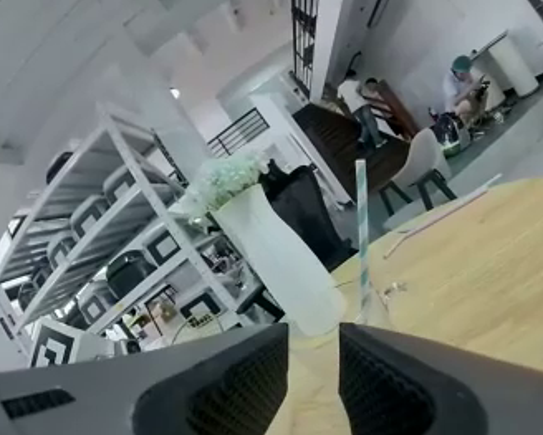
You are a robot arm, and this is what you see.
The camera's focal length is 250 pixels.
The point at <419, 101> is how far from the camera in metres? Round it. Tell me briefly. Roughly 4.1 metres.
Camera-wise, the point at <297, 88> or the point at <540, 214>, which is closer? Tell me briefly. The point at <540, 214>, by the look of it.
Distance between the point at <103, 308> and the point at <419, 101> please
I need it in metres. Round it. Tell me briefly. Around 5.5 metres.
How far away does the point at <171, 200> sit from the point where this was shot in metres? Round it. Tell me briefly. Around 1.8 metres.
Relative to the camera, is the point at <267, 148> farther off than the point at <143, 248>? Yes or no? yes
The point at <103, 308> is how far from the camera in metres? Round it. Tell me briefly. Looks like 1.6 metres.
